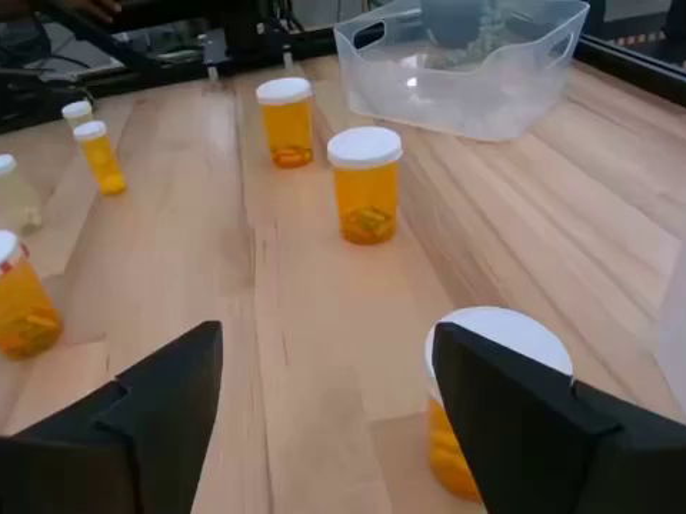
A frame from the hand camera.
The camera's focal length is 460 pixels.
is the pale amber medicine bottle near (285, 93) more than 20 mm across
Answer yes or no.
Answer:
Yes
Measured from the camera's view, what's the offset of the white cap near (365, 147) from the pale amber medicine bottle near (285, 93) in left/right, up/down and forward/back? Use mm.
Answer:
Right 49 mm, down 67 mm and back 94 mm
